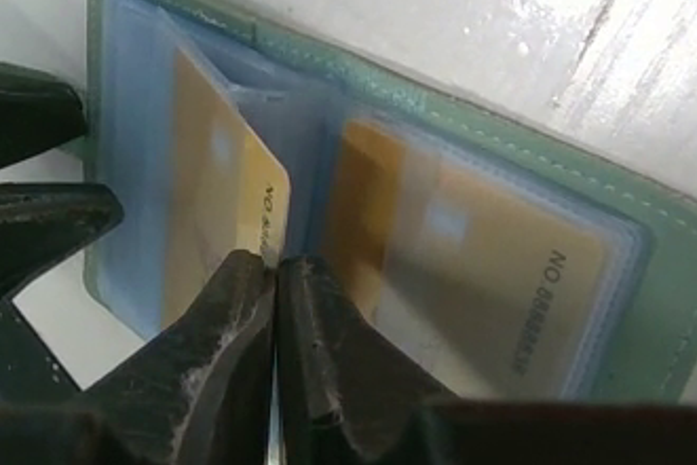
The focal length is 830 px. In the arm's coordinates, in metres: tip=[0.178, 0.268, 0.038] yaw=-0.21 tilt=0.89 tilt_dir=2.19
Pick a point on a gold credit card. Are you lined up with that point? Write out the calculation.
Gold credit card: pixel (476, 275)
Going straight down, the gripper lands at: (367, 224)
Gap right in the picture: about 0.024 m
Gap up in the picture: about -0.004 m
Picture right, in the arm's axes = (cos(yaw), sin(yaw)) = (cos(-0.21), sin(-0.21)) = (0.978, -0.208)
Picture up, in the arm's axes = (-sin(yaw), cos(yaw)) = (0.208, 0.978)
Move = gap right * picture right + gap up * picture up = 0.024 * (0.978, -0.208) + (-0.004) * (0.208, 0.978) = (0.023, -0.009) m
New position = tip + move = (0.178, 0.268) + (0.023, -0.009) = (0.201, 0.259) m
Distance to move = sqrt(0.023^2 + (-0.009)^2) = 0.025 m
Lined up (within 0.02 m)? 0.025 >= 0.02, so no
